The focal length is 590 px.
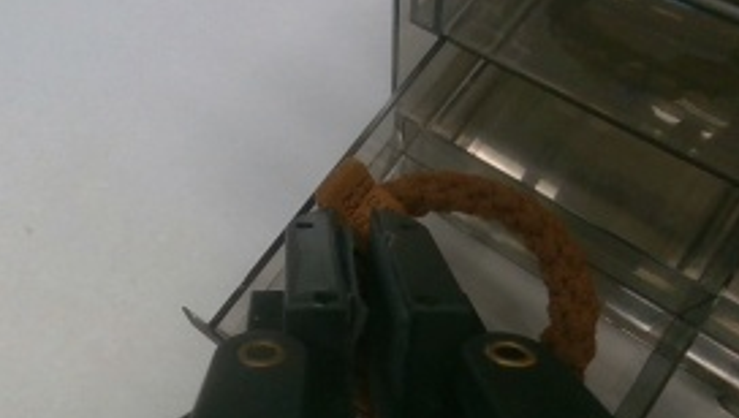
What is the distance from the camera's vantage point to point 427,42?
0.130 meters

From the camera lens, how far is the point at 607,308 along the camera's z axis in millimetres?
172

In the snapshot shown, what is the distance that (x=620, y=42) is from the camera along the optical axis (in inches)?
4.00

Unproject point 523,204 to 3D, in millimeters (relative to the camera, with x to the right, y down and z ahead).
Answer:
(24, -1, 98)

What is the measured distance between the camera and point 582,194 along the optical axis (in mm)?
186

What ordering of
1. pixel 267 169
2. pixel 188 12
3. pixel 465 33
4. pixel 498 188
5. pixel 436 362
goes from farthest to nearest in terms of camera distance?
pixel 188 12 → pixel 267 169 → pixel 465 33 → pixel 498 188 → pixel 436 362

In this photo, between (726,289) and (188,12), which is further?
(188,12)

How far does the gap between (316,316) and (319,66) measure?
0.155 meters

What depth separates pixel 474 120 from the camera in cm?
19.7

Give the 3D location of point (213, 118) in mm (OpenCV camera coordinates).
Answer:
(-56, -32, 207)

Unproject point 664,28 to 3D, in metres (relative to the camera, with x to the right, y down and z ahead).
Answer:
(0.043, -0.027, 0.095)

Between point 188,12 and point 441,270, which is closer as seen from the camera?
point 441,270

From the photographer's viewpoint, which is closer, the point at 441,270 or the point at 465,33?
the point at 441,270

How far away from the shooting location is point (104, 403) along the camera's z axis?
16.4 centimetres

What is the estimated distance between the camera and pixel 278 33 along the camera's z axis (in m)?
0.223

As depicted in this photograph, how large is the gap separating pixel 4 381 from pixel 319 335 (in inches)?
5.66

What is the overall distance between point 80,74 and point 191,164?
0.215 ft

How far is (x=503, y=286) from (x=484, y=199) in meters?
0.084

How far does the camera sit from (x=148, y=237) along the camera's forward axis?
7.36 inches

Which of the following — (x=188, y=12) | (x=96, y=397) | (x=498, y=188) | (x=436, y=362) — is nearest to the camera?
(x=436, y=362)

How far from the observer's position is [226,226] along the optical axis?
7.40 inches

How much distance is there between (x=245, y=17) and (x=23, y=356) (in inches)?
5.75
